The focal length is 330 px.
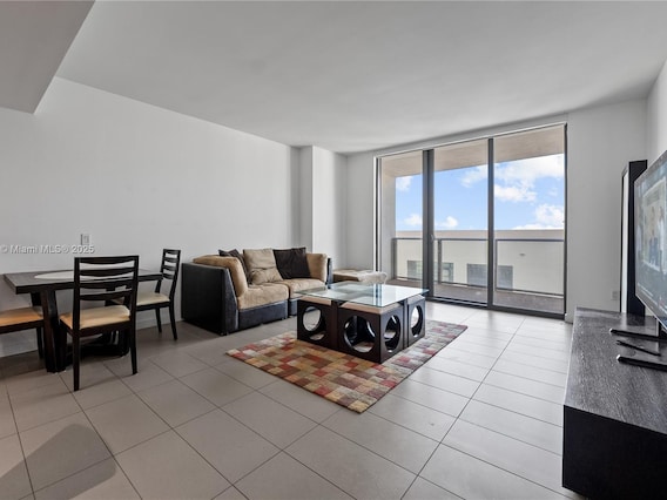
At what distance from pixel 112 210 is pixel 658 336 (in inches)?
182

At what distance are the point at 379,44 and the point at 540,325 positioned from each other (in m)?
3.49

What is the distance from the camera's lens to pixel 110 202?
11.1 ft

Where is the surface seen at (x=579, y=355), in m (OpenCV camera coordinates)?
(1.36, 0.58, 1.88)

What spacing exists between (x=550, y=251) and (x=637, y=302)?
2185 mm

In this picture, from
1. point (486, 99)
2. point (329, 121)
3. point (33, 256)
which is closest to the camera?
point (33, 256)

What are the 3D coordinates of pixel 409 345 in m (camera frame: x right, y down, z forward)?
(0.71, 0.90, 3.13)

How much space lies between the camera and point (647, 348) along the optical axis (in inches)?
77.5

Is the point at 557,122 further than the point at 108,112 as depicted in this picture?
Yes

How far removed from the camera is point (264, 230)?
5.03 meters

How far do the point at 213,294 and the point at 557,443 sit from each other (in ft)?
10.0

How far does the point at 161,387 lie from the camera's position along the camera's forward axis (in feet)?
7.35

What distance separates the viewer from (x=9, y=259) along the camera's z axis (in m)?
2.78

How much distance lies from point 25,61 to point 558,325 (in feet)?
17.9

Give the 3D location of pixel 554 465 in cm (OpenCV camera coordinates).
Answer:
(102, 100, 156)

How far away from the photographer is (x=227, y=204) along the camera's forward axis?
4469 millimetres

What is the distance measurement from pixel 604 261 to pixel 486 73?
101 inches

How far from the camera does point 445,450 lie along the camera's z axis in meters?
1.66

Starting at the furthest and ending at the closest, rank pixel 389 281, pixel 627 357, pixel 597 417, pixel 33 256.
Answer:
pixel 389 281 > pixel 33 256 > pixel 627 357 > pixel 597 417

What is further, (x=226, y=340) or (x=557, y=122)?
(x=557, y=122)

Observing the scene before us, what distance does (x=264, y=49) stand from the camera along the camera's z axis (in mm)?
2569

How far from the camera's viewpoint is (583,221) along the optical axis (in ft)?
13.0
